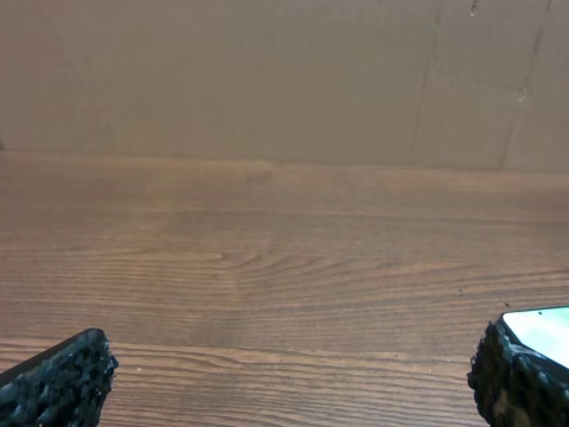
The point at <339, 298> or the point at <224, 171>, which one's closer? Use a full sentence. Between the point at <224, 171> and the point at <339, 298>, the lens is nearest to the point at <339, 298>.
The point at <237, 357> or the point at <164, 182>, which one's closer? Use a full sentence. Between the point at <164, 182> and the point at <237, 357>, the lens is nearest to the point at <237, 357>.
The point at <87, 65> or the point at <45, 333>, which one's closer? Use a full sentence. Between the point at <45, 333> and the point at <87, 65>, the lens is nearest to the point at <45, 333>.
What's the depth of the point at <187, 180> in this frame? Use a full sentence. The camera depth at the point at <187, 180> is 55.5 centimeters.
